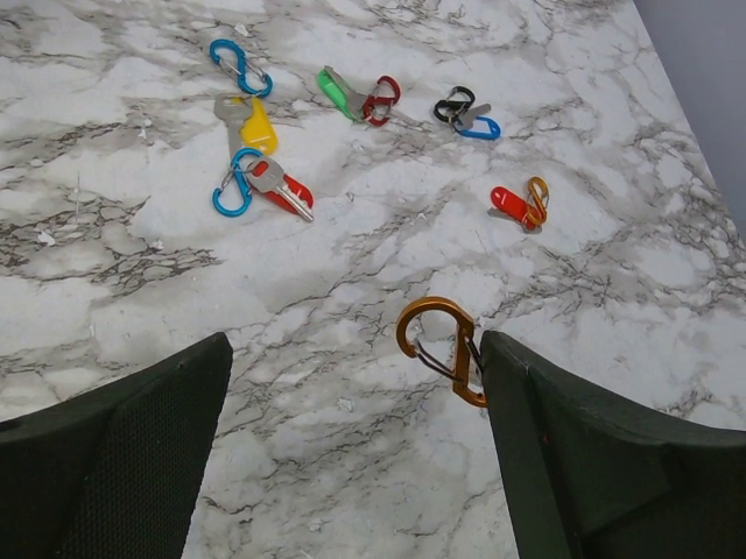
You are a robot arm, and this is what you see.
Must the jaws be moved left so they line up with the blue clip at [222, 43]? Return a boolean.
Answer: True
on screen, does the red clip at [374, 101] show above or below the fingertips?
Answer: Above
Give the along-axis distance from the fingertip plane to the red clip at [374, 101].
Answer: 10.1 inches
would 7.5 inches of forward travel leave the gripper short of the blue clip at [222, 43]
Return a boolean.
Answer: True
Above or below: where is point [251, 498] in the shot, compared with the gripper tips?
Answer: Below
